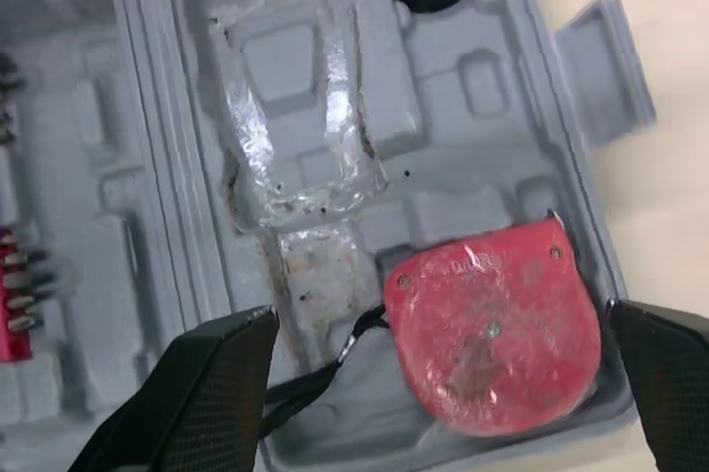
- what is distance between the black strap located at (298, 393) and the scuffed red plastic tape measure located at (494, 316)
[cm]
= 6.3
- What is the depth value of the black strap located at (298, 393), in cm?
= 14.7
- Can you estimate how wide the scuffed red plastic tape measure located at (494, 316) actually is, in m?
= 0.059
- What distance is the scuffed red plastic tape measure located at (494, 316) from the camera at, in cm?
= 14.5
